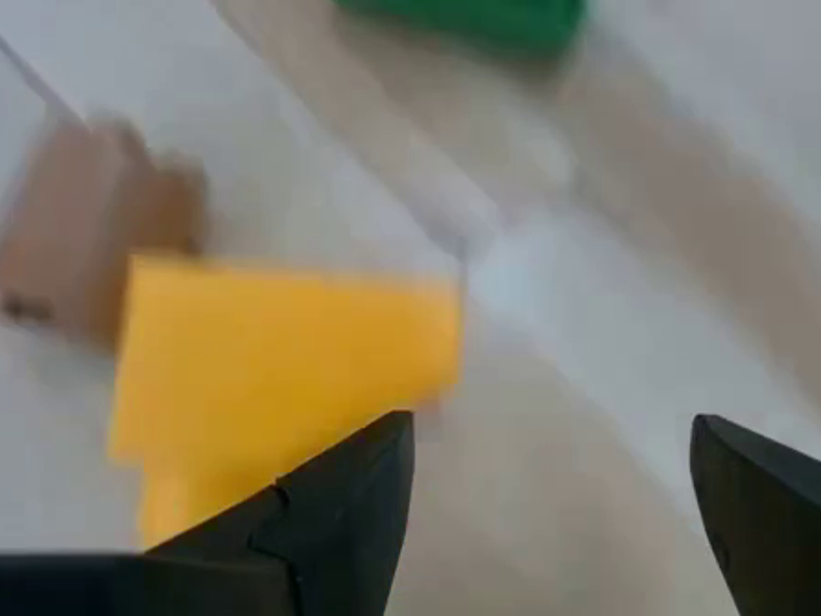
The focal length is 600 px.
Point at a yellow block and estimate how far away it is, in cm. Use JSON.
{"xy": [273, 356], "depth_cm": 11.4}
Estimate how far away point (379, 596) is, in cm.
8.6
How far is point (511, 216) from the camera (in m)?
0.161
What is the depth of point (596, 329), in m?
0.160
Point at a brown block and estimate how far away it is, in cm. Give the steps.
Pixel: (106, 203)
Endpoints: (52, 325), (143, 143)
Size in the image = √((143 - 52)² + (325 - 143)²) = 203 px
True size ≈ 4.1 cm
Distance = focal length · true size / size in the image = 600 · 4.1 / 203 = 12.1 cm
